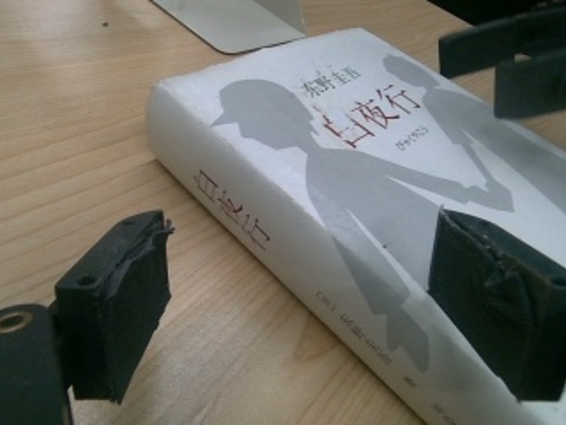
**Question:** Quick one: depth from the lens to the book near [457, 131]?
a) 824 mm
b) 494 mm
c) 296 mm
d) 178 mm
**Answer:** d

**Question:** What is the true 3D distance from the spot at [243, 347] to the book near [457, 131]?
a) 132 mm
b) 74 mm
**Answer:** a

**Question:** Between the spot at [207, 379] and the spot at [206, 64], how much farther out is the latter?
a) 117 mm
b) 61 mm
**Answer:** a

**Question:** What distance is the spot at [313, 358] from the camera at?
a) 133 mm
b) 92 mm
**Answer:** a

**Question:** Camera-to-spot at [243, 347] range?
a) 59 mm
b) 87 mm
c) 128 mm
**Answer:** c

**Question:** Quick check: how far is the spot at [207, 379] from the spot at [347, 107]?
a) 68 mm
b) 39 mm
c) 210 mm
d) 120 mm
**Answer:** d

